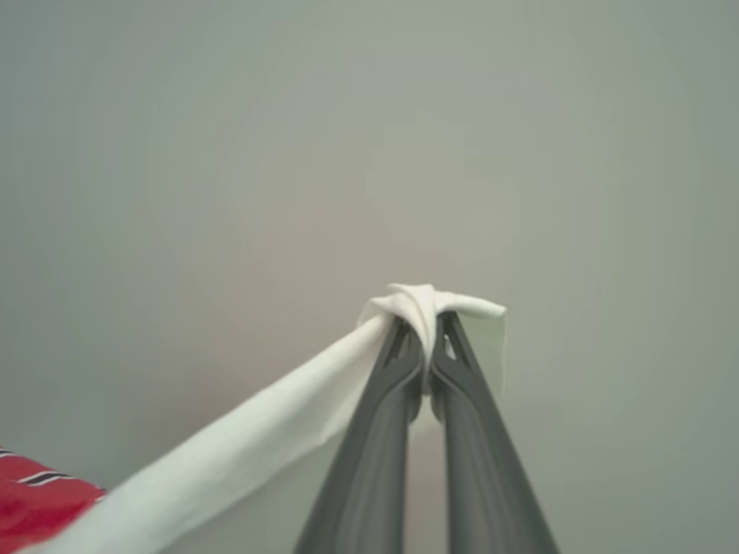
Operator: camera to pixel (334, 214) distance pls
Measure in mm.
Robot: 343mm
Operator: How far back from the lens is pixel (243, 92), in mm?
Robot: 303mm
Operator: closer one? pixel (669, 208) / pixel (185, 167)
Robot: pixel (669, 208)
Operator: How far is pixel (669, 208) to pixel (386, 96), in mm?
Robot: 228mm
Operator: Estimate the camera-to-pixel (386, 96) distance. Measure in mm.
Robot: 284mm
